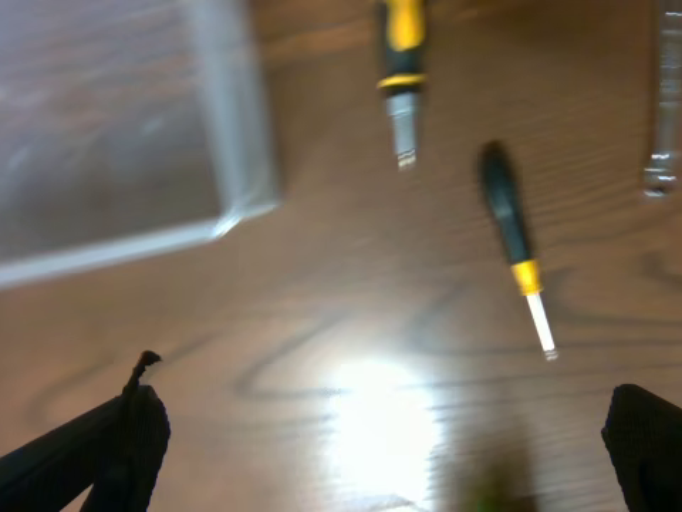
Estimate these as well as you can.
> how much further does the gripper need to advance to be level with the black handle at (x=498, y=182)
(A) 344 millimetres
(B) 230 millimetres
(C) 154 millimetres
(B) 230 millimetres
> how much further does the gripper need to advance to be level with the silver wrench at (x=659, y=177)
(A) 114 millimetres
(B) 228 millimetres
(B) 228 millimetres
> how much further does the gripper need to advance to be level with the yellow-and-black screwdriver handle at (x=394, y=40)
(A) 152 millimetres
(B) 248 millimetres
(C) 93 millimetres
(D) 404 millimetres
(B) 248 millimetres
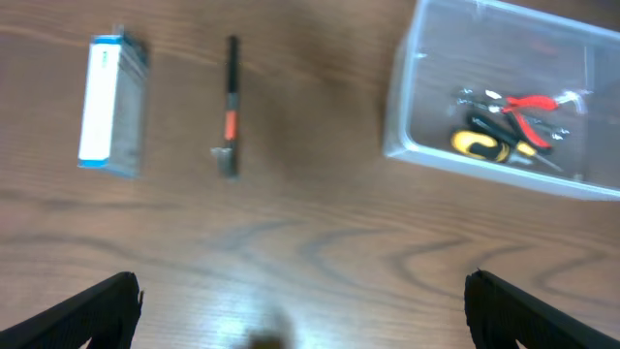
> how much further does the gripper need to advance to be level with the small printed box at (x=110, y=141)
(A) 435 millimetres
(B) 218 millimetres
(B) 218 millimetres
